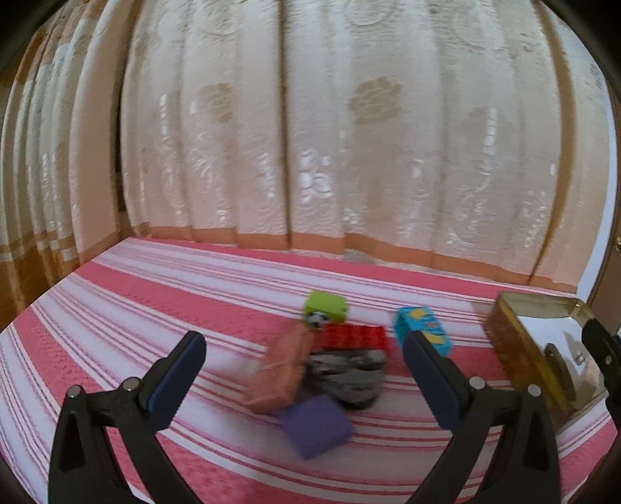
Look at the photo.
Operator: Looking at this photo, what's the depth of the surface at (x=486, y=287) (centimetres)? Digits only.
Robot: 34
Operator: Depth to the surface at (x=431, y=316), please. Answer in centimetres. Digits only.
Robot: 22
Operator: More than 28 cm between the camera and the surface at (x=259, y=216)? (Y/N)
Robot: Y
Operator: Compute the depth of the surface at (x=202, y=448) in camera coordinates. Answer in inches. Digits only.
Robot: 5
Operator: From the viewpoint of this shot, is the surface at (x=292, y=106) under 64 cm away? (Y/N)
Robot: Y
